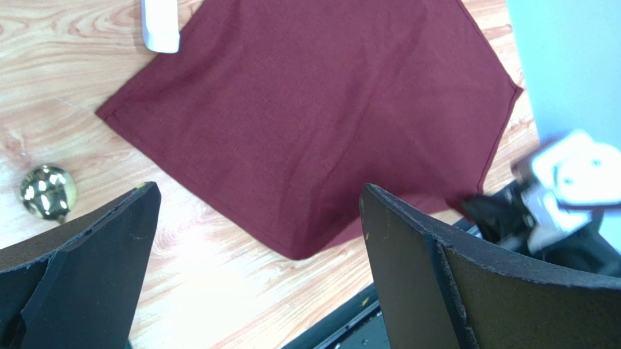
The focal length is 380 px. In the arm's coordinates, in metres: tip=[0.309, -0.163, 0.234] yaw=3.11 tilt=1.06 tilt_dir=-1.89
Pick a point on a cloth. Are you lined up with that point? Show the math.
Cloth: pixel (333, 87)
Spot straight below the gripper: (148, 188)
Error right in the picture ≈ 0.216 m
Error up in the picture ≈ 0.126 m
Picture right, in the arm's axes = (cos(yaw), sin(yaw)) = (cos(3.11), sin(3.11)) = (-1.000, 0.032)
Picture up, in the arm's axes = (-sin(yaw), cos(yaw)) = (-0.032, -1.000)
Move = error right · picture right + error up · picture up = 0.216 · (-1.000, 0.032) + 0.126 · (-0.032, -1.000) = (-0.220, -0.119) m
Goal = tip + move = (0.309, -0.163) + (-0.220, -0.119) = (0.089, -0.282) m
Distance to move = √((-0.220)² + (-0.119)²) = 0.250 m
Lined up (within 0.02 m)? 0.250 ≥ 0.02, so no
